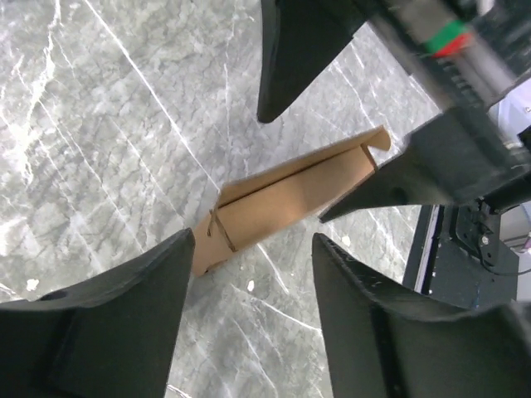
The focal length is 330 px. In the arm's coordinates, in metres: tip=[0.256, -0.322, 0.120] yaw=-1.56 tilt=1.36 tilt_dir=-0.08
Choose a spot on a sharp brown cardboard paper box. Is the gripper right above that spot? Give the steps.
Sharp brown cardboard paper box: at (259, 205)
Going straight down, the gripper lands at: (198, 282)
Offset right in the image ≈ 0.013 m
Offset up in the image ≈ 0.031 m
Image right, in the arm's axes = (cos(yaw), sin(yaw)) = (cos(-1.56), sin(-1.56)) = (0.011, -1.000)
Image up, in the arm's axes = (-sin(yaw), cos(yaw)) = (1.000, 0.011)
Move = offset right × image right + offset up × image up = 0.013 × (0.011, -1.000) + 0.031 × (1.000, 0.011) = (0.031, -0.013) m
Goal = tip + move = (0.256, -0.322) + (0.031, -0.013) = (0.287, -0.335) m
Length of the move = √(0.031² + (-0.013)²) = 0.034 m
Lined up (within 0.02 m)? 0.034 ≥ 0.02, so no
